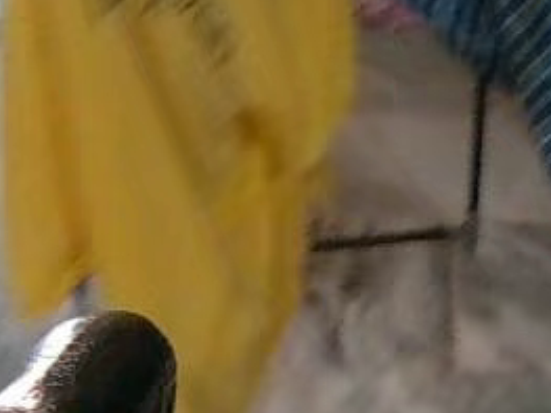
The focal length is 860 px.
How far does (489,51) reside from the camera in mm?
708

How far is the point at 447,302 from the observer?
1.042 m

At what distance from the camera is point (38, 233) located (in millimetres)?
365

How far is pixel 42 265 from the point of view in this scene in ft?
1.211

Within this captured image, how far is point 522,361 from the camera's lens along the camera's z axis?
974 millimetres
